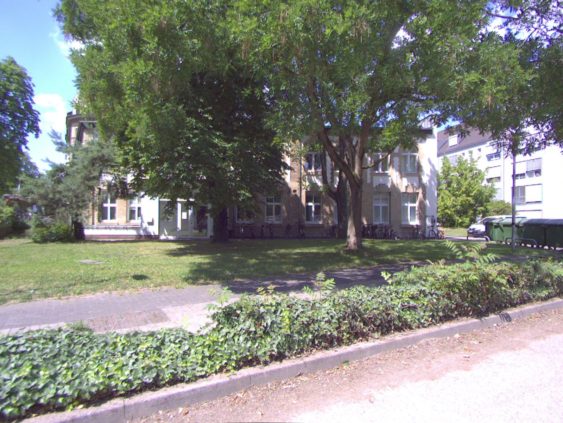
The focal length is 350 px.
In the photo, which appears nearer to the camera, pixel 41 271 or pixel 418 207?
pixel 41 271

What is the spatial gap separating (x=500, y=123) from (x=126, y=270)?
26.8 ft

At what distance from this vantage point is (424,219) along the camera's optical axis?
25.9 meters

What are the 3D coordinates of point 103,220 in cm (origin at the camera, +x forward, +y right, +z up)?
(2367, -1248, -62)

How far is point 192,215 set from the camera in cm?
2460

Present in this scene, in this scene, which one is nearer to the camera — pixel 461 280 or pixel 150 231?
pixel 461 280

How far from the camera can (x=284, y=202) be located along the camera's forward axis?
25.0 m

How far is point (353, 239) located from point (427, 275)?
7752 mm

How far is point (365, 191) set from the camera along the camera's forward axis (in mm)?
25697

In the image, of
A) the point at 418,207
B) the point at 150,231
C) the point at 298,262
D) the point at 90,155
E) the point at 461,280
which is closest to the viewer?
the point at 461,280

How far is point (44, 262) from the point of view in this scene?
9.21 meters

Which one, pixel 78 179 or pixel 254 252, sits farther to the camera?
pixel 78 179

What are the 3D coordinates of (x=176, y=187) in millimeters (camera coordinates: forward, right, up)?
(10867, -3342, 728)

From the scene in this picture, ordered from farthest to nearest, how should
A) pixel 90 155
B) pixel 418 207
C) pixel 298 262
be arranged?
pixel 418 207
pixel 90 155
pixel 298 262

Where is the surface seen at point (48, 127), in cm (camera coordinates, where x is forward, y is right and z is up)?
(1740, -1210, 421)

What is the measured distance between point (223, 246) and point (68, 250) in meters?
5.82

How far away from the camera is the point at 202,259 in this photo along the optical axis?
387 inches

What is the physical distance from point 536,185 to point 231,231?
40.6 metres

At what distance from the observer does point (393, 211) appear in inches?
1019

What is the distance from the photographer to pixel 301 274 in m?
7.61

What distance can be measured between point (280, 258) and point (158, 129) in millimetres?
4738

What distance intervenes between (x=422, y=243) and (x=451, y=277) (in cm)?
1184

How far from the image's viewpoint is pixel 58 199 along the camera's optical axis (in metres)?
18.0
